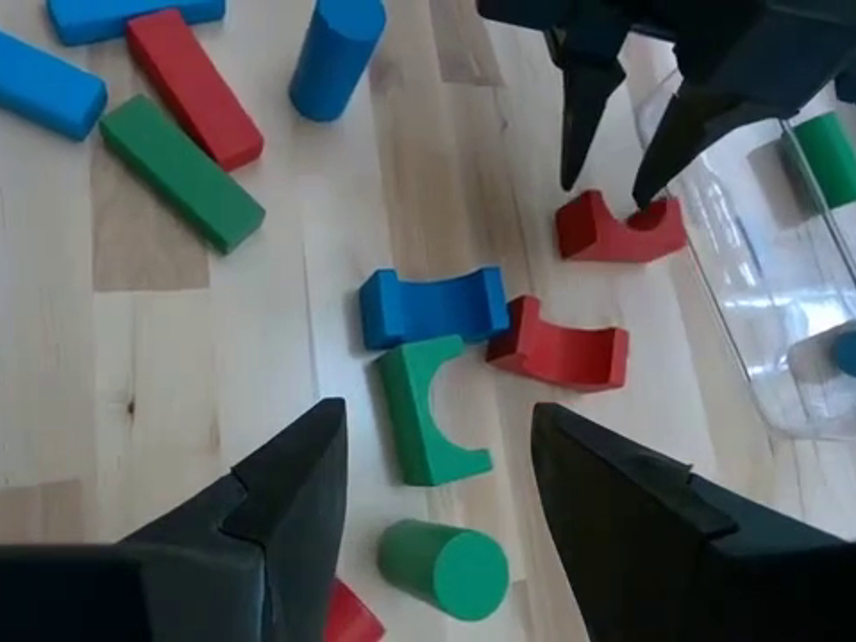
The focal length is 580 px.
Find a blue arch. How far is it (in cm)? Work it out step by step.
Location: (431, 306)
Edge pixels: (360, 311), (506, 299)
Size in pixels = sqrt((506 - 360)^2 + (311 - 299)^2) = 146 px
Actual size: about 6.7 cm
Distance from the camera = focal length * actual size / size in pixels = 580 * 6.7 / 146 = 26.6 cm
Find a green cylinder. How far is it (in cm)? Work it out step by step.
Location: (445, 571)
Edge pixels: (426, 600), (461, 528)
Size in pixels = sqrt((461 - 426)^2 + (600 - 528)^2) = 80 px
Actual size: about 2.8 cm
Distance from the camera = focal length * actual size / size in pixels = 580 * 2.8 / 80 = 20.3 cm
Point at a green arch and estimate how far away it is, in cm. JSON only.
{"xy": [424, 419], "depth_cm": 23.9}
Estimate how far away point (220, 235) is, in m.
0.245
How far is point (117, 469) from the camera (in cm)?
22.3
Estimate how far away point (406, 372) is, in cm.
24.2
